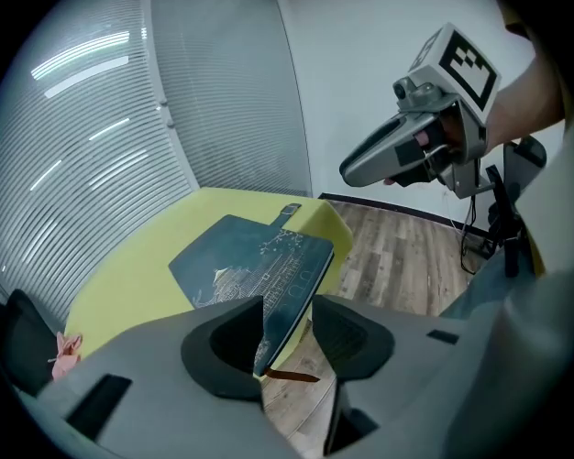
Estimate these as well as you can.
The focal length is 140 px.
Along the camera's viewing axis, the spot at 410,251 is 90.5 centimeters out.
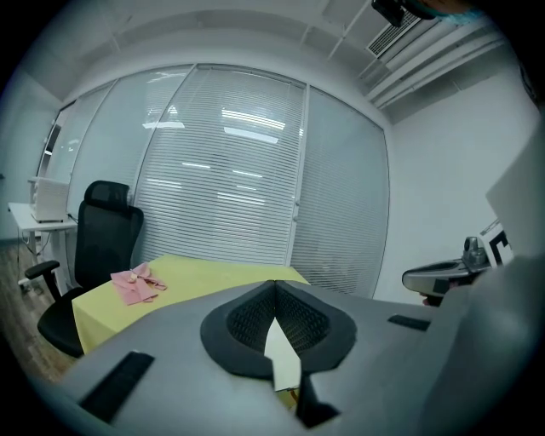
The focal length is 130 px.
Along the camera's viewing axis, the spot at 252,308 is 7.3 centimeters out.
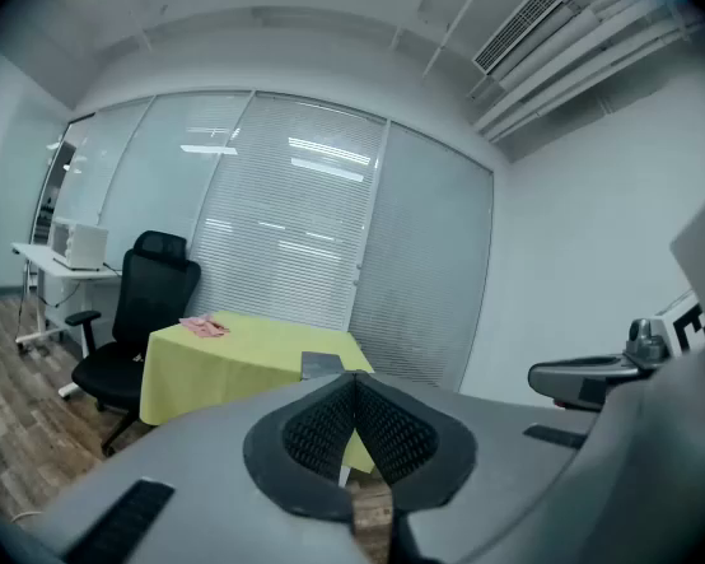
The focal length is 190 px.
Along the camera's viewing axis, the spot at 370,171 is 120.7 centimeters out.
